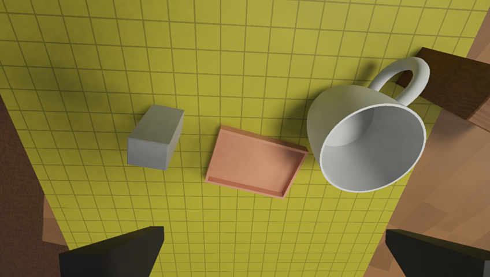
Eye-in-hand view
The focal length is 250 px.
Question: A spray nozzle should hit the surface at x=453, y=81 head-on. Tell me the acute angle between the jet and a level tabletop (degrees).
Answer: 0

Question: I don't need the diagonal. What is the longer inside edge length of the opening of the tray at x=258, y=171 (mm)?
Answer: 89

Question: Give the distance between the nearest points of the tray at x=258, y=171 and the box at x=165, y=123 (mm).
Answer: 36

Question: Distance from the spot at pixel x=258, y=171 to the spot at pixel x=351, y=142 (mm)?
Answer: 103

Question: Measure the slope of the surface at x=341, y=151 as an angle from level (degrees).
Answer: 77

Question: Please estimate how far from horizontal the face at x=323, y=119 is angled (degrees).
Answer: 88

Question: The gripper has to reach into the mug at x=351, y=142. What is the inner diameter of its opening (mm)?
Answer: 78

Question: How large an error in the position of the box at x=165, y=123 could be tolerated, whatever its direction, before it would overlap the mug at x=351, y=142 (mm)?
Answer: 115

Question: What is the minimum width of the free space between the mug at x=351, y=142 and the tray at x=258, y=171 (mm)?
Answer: 11

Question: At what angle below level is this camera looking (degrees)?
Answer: 61

